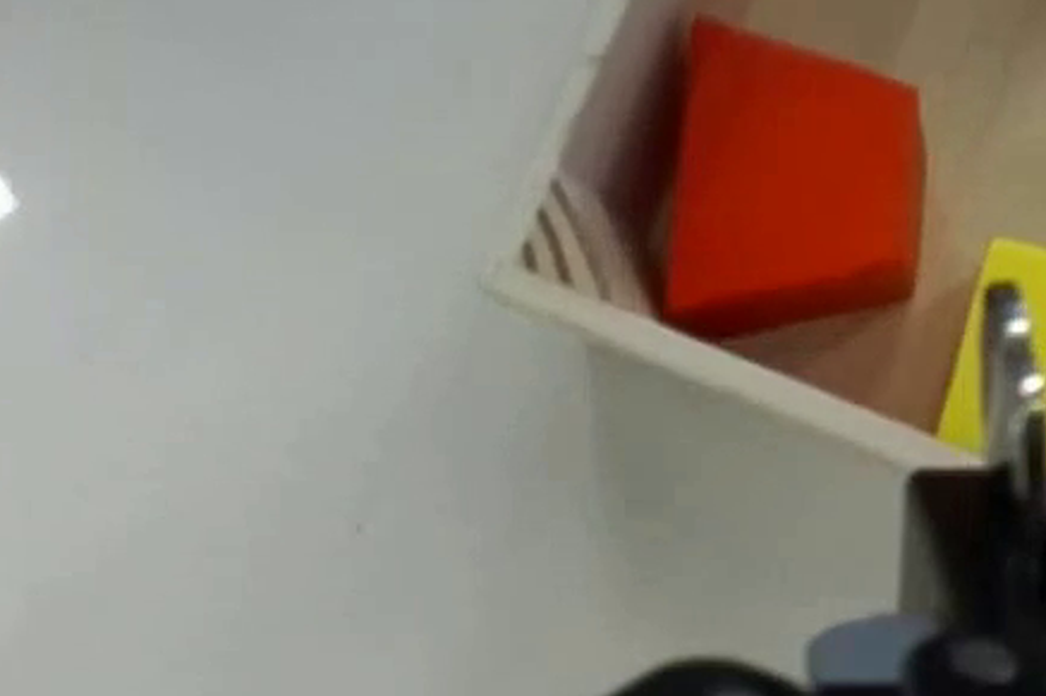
The depth at the red block at (795, 166) is 23.3 cm.
The red block at (795, 166) has a width of 3.2 cm.
